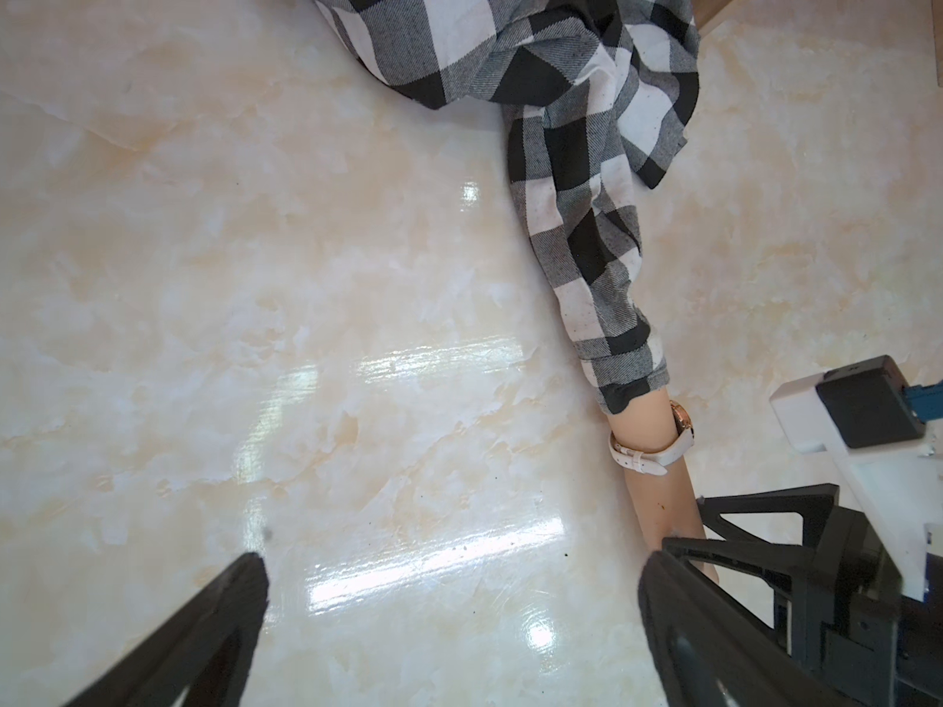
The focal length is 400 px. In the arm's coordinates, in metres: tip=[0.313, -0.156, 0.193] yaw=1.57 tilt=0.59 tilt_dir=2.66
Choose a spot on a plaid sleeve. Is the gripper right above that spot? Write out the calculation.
Plaid sleeve: at (588, 69)
Where the gripper would land: (381, 440)
Error right in the picture: about 0.123 m
Error up in the picture: about 0.223 m
Picture right, in the arm's axes = (cos(yaw), sin(yaw)) = (cos(1.57), sin(1.57)) = (0.001, 1.000)
Picture up, in the arm's axes = (-sin(yaw), cos(yaw)) = (-1.000, 0.001)
Move = error right * picture right + error up * picture up = 0.123 * (0.001, 1.000) + 0.223 * (-1.000, 0.001) = (-0.223, 0.123) m
New position = tip + move = (0.313, -0.156) + (-0.223, 0.123) = (0.090, -0.033) m
Length of the move = sqrt((-0.223)^2 + 0.123^2) = 0.255 m
Lined up (within 0.02 m)? 0.255 >= 0.02, so no
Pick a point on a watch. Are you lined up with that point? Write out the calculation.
Watch: at (647, 462)
Where the gripper would land: (381, 440)
Error right in the picture: about 0.171 m
Error up in the picture: about -0.015 m
Picture right, in the arm's axes = (cos(yaw), sin(yaw)) = (cos(1.57), sin(1.57)) = (0.001, 1.000)
Picture up, in the arm's axes = (-sin(yaw), cos(yaw)) = (-1.000, 0.001)
Move = error right * picture right + error up * picture up = 0.171 * (0.001, 1.000) + (-0.015) * (-1.000, 0.001) = (0.015, 0.171) m
New position = tip + move = (0.313, -0.156) + (0.015, 0.171) = (0.328, 0.015) m
Length of the move = sqrt(0.015^2 + 0.171^2) = 0.172 m
Lined up (within 0.02 m)? 0.172 >= 0.02, so no
